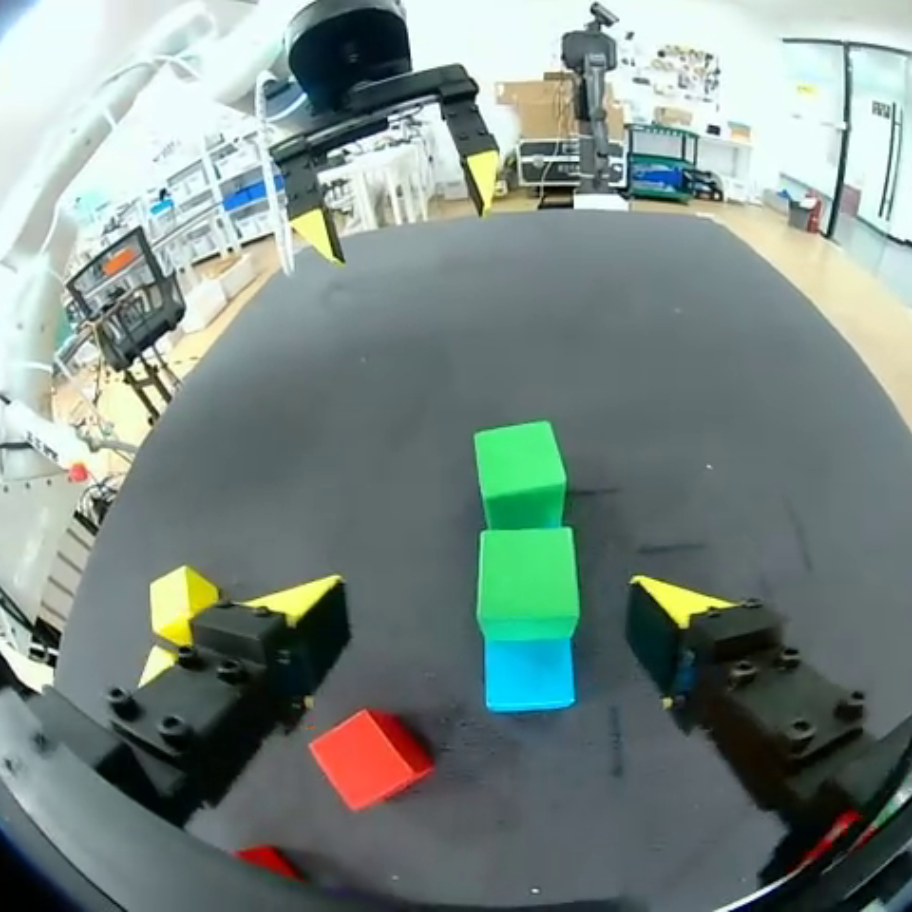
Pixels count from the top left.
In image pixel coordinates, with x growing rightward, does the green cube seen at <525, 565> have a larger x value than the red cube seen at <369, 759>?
yes
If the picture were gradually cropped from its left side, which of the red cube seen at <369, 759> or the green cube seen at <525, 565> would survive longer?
the green cube
